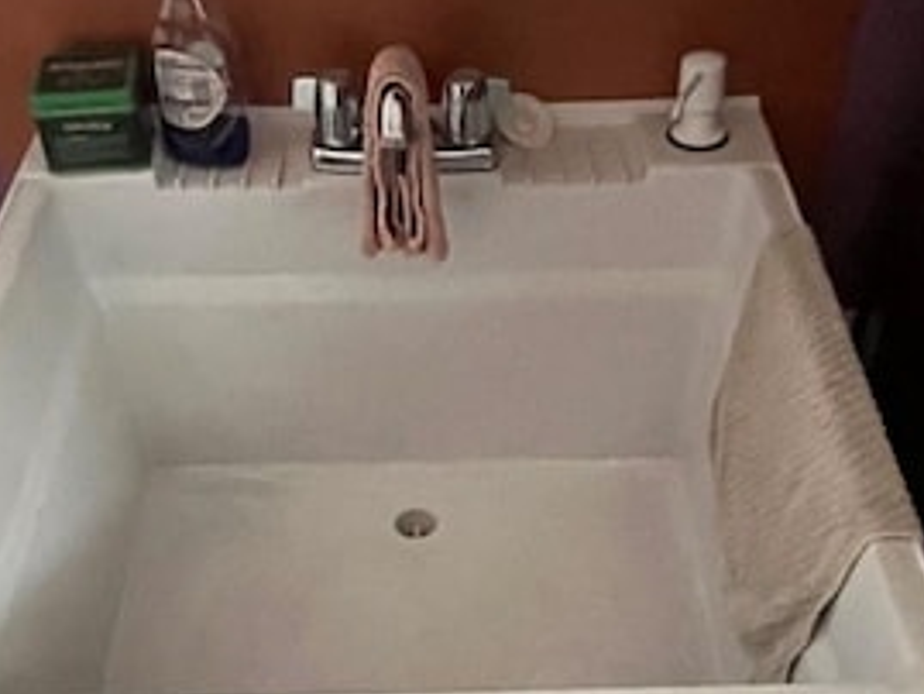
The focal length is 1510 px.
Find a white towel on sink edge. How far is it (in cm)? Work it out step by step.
Pixel: (795, 458)
Edge pixels: (781, 681), (798, 228)
Apparent size = sqrt((798 - 781)^2 + (681 - 228)^2) = 453 px
Real size: about 28.4 cm
Depth = focal length * real size / apparent size = 1510 * 28.4 / 453 = 94.7 cm
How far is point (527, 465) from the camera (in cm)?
121.9
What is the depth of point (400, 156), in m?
0.993
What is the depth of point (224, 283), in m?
1.103
